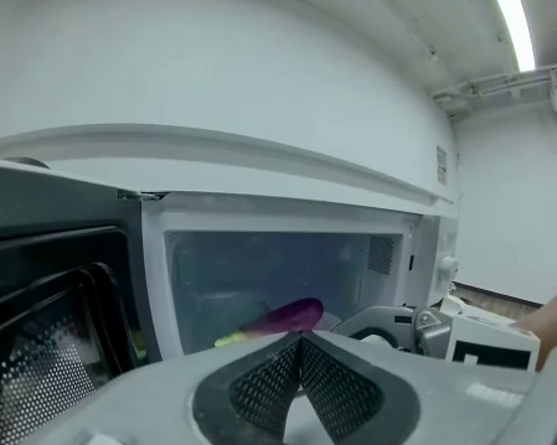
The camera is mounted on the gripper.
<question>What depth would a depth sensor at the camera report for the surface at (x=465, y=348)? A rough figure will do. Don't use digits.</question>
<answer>seven centimetres</answer>
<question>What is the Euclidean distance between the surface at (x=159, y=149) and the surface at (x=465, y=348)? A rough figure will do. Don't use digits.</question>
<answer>one hundred forty-two centimetres</answer>
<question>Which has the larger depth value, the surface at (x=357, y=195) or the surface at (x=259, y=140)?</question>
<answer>the surface at (x=357, y=195)</answer>
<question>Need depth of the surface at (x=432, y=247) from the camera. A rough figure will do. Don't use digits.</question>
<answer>twenty-two centimetres</answer>
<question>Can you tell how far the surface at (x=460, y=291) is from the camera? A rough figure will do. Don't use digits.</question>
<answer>two hundred one centimetres</answer>
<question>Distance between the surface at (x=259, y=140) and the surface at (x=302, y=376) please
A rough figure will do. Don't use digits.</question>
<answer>one hundred twenty-eight centimetres</answer>
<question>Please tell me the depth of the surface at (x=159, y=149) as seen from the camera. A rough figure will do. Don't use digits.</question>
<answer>one hundred six centimetres</answer>
